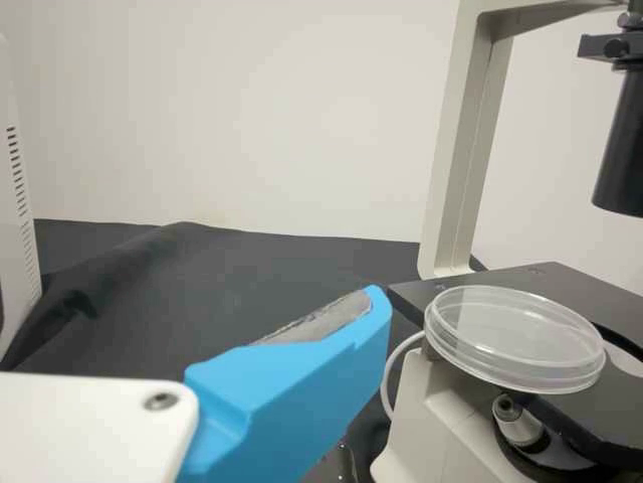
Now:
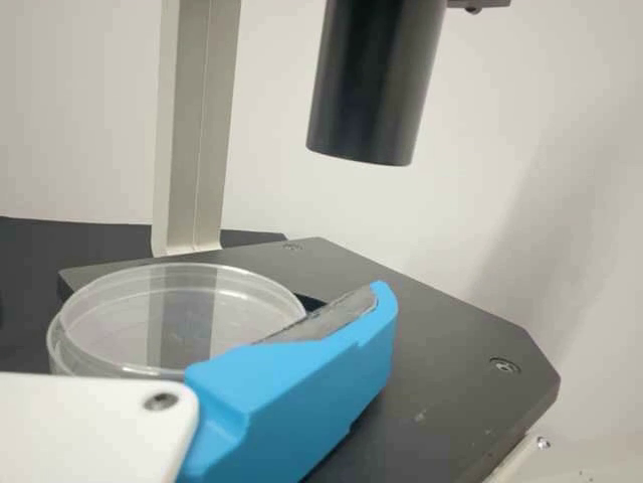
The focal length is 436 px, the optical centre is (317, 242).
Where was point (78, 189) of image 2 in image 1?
[277, 216]
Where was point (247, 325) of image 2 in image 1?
[550, 331]
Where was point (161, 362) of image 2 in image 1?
[508, 348]
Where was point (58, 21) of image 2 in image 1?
[275, 83]
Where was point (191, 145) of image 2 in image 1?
[460, 195]
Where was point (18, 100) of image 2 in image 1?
[240, 146]
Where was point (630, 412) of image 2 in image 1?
out of view
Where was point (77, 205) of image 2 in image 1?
[275, 229]
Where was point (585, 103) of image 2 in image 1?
out of view
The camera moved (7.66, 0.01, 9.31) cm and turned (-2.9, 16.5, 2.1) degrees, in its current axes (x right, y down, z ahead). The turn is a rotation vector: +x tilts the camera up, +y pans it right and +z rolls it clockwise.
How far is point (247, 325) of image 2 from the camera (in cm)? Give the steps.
In image 1: (550, 331)
Lens distortion: small
Without the rotation = (550, 331) rotated by (2.9, -16.5, -2.1) degrees = (408, 295)
Shift in x = 408 − 247 = 161 px
Pixels from centre = 408 − 317 = 91 px
Depth = (focal length × move right − pixels from centre × move ahead) / shift = (436 × 7.66 − 91 × 9.31) / 161 = (3339.76 − 847.21) / 161 = 2492.55 / 161 = 15.5 cm
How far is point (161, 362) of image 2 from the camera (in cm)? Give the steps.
In image 1: (508, 348)
Lens distortion: small
Without the rotation = (508, 348) rotated by (2.9, -16.5, -2.1) degrees = (374, 313)
Shift in x = 374 − 161 = 213 px
Pixels from centre = 374 − 317 = 57 px
Depth = (focal length × move right − pixels from centre × move ahead) / shift = (436 × 7.66 − 57 × 9.31) / 213 = (3339.76 − 530.67) / 213 = 2809.09 / 213 = 13.2 cm
